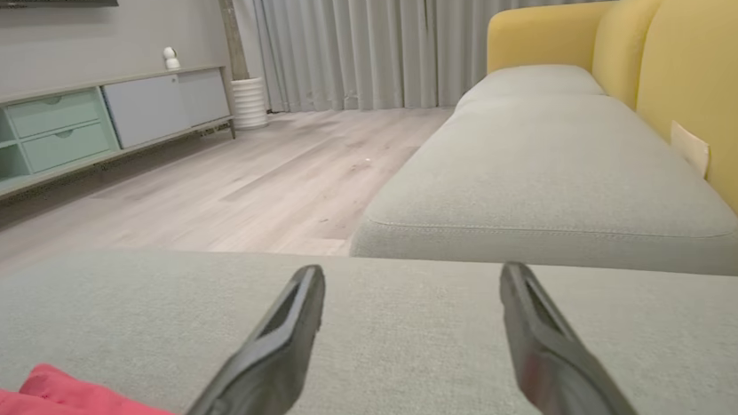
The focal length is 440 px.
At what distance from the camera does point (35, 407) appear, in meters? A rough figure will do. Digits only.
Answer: 0.24
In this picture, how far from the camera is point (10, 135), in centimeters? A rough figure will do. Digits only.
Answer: 193
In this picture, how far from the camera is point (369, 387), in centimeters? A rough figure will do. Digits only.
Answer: 27
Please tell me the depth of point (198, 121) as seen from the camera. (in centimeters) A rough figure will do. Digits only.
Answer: 294
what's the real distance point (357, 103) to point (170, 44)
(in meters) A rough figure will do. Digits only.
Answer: 1.55
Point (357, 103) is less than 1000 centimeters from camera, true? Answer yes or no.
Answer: Yes.
